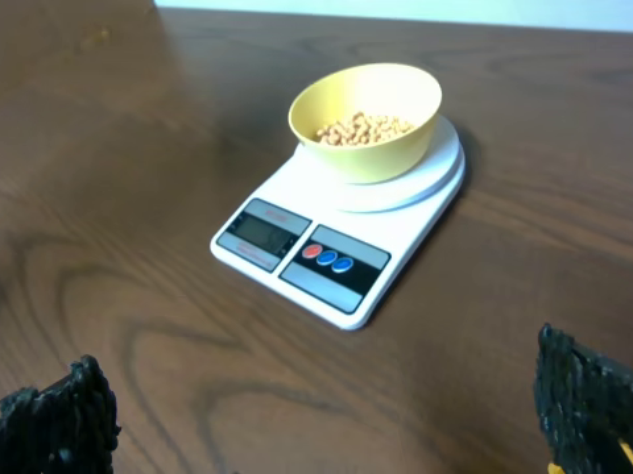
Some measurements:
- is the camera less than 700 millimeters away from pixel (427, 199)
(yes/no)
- Yes.
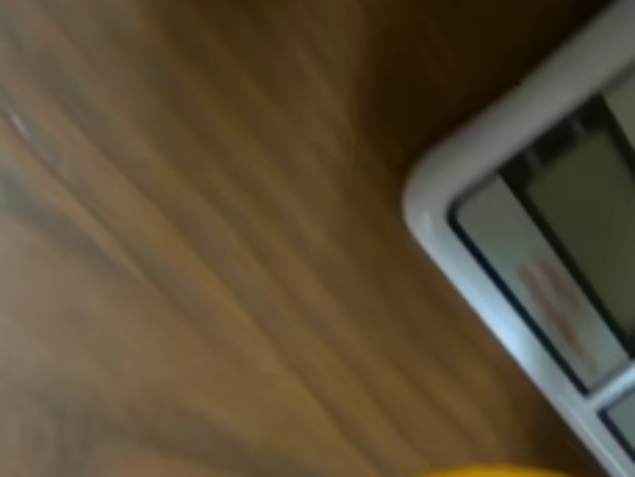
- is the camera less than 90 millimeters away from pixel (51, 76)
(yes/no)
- No.
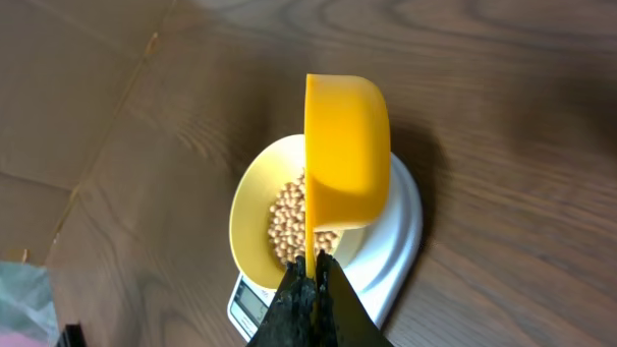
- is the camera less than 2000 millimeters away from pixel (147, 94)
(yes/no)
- Yes.
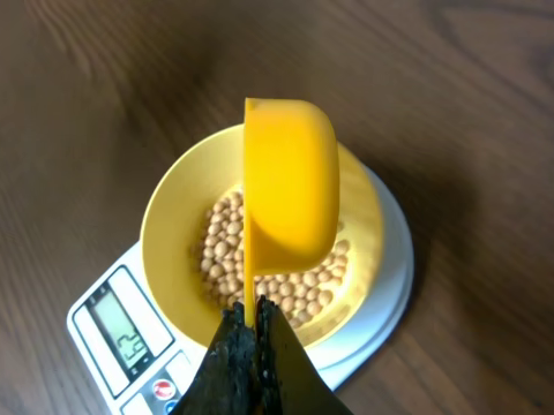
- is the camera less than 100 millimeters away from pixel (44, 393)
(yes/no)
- No.
